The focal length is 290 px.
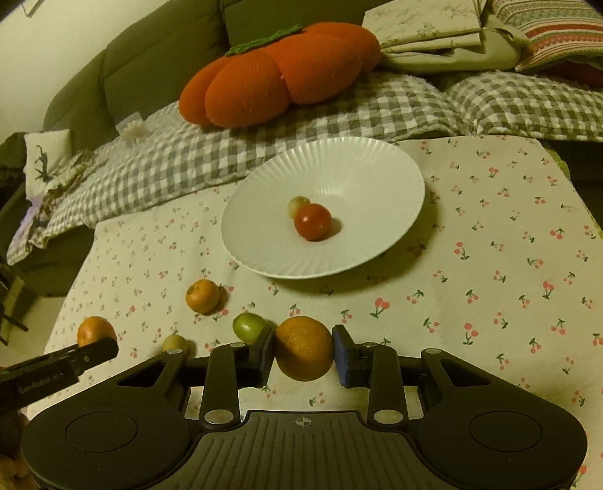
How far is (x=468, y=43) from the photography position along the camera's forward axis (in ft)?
1.12

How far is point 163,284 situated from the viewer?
1.097 ft

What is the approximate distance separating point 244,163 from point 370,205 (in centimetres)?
21.0

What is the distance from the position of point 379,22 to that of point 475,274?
60.2cm

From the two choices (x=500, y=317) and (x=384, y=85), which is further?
(x=384, y=85)

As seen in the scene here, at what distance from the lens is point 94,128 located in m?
0.93

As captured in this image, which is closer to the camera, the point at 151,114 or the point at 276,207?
the point at 276,207

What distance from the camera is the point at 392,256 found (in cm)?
25.7

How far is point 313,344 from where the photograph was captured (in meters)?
0.12

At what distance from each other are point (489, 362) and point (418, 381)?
13.5cm

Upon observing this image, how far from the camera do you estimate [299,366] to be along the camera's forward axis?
0.394 feet

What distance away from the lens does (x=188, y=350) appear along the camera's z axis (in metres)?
0.26

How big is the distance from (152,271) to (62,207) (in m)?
0.57

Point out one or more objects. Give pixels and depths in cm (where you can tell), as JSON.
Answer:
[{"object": "small yellowish fruit", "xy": [174, 342]}, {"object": "tangerine", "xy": [202, 296], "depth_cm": 26.9}, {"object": "white ribbed plate", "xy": [381, 158], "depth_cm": 30.6}, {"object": "small pale fruit", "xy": [298, 205], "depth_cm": 30.7}, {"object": "red tomato", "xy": [312, 222], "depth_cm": 27.7}, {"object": "green fruit", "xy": [248, 327], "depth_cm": 23.1}]

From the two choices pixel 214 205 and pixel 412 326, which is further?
pixel 214 205

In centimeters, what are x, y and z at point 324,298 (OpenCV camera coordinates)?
(2.0, 4.7, 25.0)

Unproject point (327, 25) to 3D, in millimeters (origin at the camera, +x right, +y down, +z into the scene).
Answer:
(43, -377, 388)

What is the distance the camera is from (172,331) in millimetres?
277
